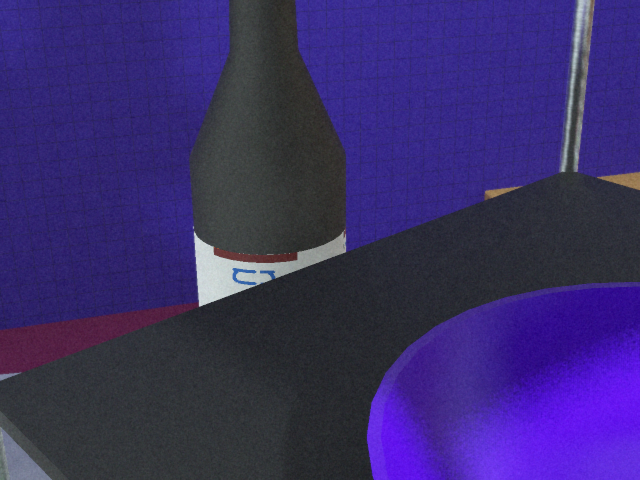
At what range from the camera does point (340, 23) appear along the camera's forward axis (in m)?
2.61

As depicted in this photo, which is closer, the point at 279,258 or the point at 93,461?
the point at 93,461

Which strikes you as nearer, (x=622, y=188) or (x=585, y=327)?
(x=585, y=327)

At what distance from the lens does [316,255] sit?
0.45 metres

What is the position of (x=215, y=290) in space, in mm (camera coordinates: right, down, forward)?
(-51, 24, 458)

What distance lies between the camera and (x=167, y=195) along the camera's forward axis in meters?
2.65

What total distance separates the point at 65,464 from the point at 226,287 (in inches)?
8.39

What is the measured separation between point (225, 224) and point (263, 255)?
2.3 cm

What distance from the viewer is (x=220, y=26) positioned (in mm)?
2515

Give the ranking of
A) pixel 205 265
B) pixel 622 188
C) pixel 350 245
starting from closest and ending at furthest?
1. pixel 622 188
2. pixel 205 265
3. pixel 350 245

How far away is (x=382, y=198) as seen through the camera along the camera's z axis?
2.85 meters

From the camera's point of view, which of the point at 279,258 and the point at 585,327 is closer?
the point at 585,327

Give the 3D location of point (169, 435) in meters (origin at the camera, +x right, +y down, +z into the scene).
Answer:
(-0.040, 0.052, 0.254)

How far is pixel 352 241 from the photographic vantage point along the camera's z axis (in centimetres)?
287.6

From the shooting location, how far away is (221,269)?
45.0 centimetres

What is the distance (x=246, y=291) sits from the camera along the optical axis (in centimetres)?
33.3

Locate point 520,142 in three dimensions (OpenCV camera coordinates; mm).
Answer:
(616, -300, 2912)

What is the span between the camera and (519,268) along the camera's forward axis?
1.142ft

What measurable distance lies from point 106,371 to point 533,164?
2.78 metres

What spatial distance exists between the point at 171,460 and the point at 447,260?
0.488 feet

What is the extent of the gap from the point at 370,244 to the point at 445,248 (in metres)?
0.03

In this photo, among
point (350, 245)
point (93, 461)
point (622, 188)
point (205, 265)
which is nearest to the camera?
point (93, 461)

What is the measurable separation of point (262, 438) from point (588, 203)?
8.41 inches
